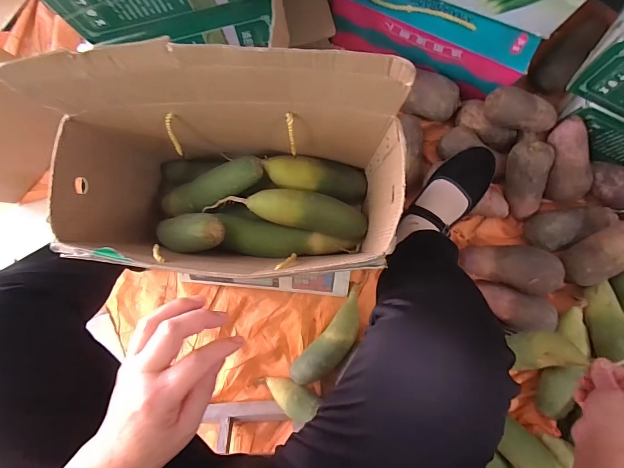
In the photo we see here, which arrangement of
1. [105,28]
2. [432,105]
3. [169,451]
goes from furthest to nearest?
[432,105] → [105,28] → [169,451]

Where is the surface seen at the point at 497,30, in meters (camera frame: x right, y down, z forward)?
(0.292, -0.324, 0.592)

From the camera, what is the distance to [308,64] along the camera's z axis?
11.22 inches

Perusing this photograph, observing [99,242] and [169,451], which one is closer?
[169,451]

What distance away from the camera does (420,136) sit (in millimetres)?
665

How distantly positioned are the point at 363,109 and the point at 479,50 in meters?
0.360

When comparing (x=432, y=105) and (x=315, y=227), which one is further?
(x=432, y=105)

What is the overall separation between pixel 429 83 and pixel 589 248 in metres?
0.389

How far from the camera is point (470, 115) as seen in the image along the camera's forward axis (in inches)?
26.65

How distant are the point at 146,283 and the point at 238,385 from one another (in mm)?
286

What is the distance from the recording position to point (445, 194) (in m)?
0.601

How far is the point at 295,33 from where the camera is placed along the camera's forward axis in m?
0.653

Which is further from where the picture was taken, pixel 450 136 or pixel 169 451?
pixel 450 136

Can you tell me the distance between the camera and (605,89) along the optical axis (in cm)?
54.5

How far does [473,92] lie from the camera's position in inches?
26.17

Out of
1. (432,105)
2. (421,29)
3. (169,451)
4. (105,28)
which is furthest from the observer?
(432,105)

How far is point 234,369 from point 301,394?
14.1 centimetres

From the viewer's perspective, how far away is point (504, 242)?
706 millimetres

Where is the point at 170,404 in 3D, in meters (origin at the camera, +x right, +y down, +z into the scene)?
(-0.101, 0.121, 0.244)

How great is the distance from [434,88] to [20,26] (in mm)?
914

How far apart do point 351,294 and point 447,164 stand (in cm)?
28.9

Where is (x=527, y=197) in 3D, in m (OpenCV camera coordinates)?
(0.375, -0.065, 0.659)

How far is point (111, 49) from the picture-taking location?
273mm
